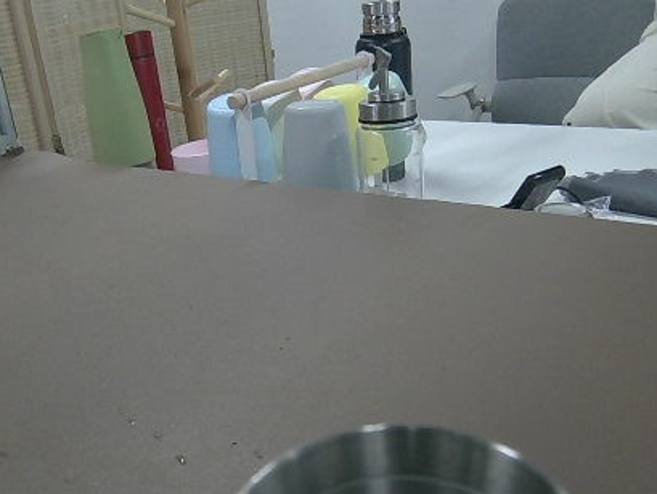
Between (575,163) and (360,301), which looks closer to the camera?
(360,301)

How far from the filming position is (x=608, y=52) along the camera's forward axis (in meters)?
2.148

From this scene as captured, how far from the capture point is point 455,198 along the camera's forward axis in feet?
3.020

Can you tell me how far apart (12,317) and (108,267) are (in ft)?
0.265

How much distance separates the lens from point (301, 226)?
1.839 ft

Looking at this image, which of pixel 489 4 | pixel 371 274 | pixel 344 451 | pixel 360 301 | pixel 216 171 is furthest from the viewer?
pixel 489 4

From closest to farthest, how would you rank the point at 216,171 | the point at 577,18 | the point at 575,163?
the point at 216,171 < the point at 575,163 < the point at 577,18

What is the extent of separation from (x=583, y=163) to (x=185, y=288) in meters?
0.703

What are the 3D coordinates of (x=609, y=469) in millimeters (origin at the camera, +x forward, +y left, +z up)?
(278, -104, -82)

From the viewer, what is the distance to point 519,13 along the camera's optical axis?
2.227 metres

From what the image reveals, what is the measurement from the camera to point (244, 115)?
714 mm

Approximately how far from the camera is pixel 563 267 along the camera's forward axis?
44.8 cm

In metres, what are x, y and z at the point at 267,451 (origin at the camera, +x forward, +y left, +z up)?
(0.305, 0.025, -0.084)

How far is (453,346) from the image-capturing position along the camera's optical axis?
0.372 meters

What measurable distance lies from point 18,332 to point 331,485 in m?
0.365

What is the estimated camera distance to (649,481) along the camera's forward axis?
270 mm

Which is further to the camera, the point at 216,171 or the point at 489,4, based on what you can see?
the point at 489,4

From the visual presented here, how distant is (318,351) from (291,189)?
0.291 m

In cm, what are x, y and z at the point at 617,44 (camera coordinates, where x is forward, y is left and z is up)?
(212.6, -80.4, 56.3)

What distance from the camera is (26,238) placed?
1.939 ft

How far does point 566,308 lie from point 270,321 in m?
0.159

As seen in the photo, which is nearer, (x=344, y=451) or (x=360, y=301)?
(x=344, y=451)

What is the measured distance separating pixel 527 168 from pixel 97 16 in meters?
1.086
